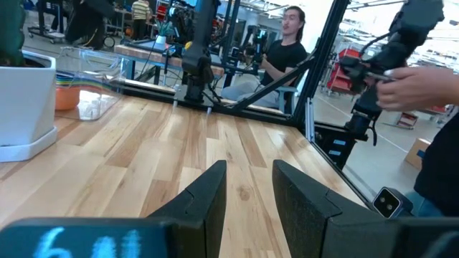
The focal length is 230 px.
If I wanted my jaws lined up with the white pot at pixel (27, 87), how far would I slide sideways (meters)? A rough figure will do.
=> Estimate: 0.28 meters left.
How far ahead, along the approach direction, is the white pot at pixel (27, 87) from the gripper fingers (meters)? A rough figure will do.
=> Roughly 0.21 meters.
